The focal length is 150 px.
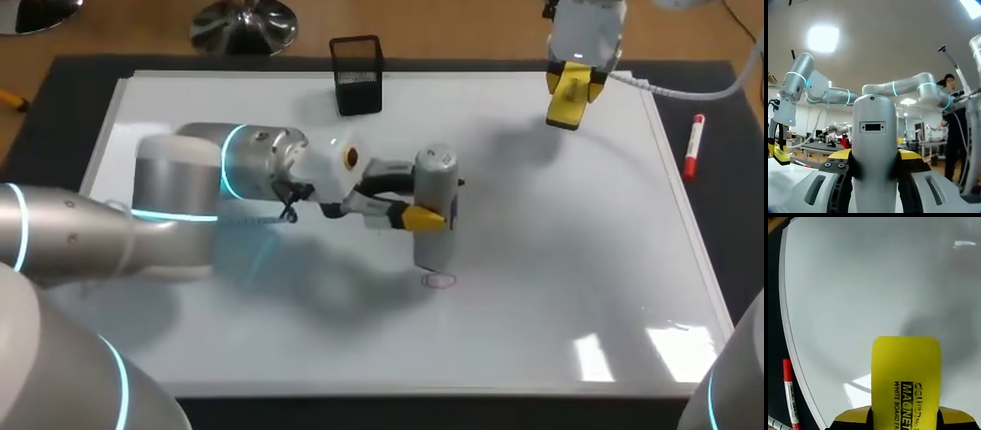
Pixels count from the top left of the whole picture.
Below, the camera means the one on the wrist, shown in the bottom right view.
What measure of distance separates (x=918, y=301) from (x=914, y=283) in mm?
25

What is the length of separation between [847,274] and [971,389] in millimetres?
240

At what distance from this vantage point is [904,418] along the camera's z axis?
3.21 inches

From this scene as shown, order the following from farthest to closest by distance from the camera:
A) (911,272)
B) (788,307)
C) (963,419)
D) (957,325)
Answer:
(788,307)
(911,272)
(957,325)
(963,419)

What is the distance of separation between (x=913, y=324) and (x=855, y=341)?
0.078 metres

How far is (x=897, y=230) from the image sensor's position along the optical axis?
209 millimetres

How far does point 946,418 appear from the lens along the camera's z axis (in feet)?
0.227

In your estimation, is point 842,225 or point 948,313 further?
point 842,225

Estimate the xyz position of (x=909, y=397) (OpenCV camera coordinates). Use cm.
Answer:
(2.1, 4.7, 8.5)

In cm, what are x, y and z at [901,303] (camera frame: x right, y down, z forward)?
(3.4, -2.6, 18.9)

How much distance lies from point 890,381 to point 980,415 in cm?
17.4

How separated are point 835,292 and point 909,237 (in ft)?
0.461

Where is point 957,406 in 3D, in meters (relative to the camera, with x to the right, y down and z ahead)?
(0.108, 0.111, 0.153)

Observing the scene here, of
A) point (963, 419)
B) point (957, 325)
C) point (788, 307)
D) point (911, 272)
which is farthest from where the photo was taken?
point (788, 307)

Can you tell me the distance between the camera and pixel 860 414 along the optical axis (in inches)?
3.20

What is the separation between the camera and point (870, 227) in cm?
22.0

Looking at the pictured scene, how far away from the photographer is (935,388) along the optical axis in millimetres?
84

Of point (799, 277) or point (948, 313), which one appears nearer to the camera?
point (948, 313)

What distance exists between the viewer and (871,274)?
204mm

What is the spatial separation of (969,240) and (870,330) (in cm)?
21.5

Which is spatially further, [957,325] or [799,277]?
[799,277]

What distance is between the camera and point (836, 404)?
0.189 meters

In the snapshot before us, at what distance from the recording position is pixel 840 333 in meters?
0.201
